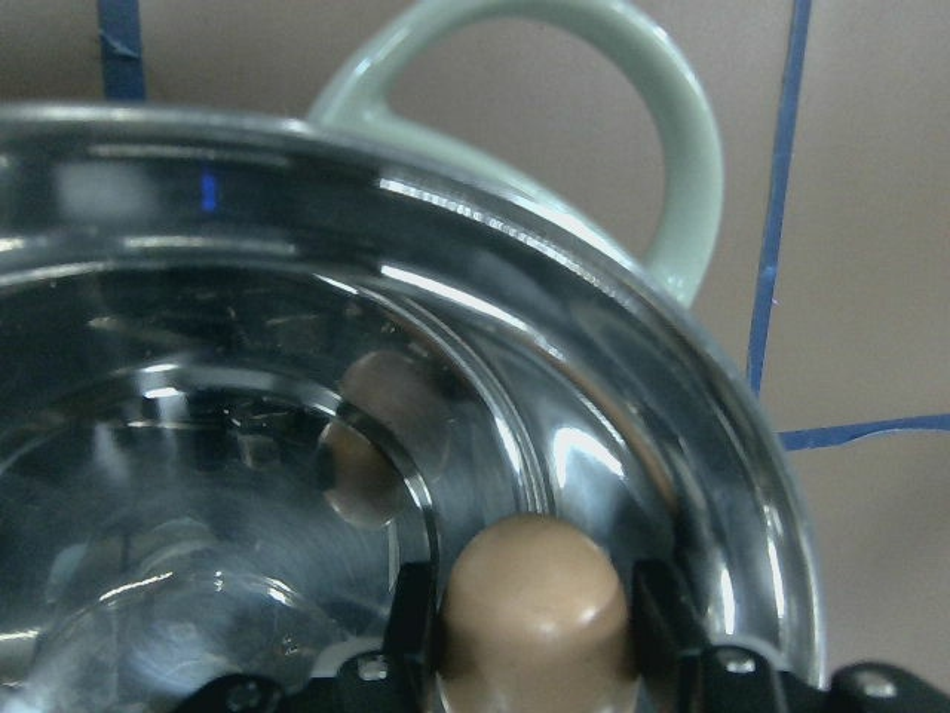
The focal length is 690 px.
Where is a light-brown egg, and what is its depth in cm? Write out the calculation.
Pixel: (536, 620)
Opposite edges: (441, 614), (627, 614)
Size in pixels = 627 - 441 = 186 px
Physical size ~ 3.8 cm
Distance from the camera = focal length * physical size / size in pixels = 690 * 3.8 / 186 = 14.1 cm
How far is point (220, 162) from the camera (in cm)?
11.5
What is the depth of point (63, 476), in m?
0.174
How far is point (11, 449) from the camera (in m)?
0.167
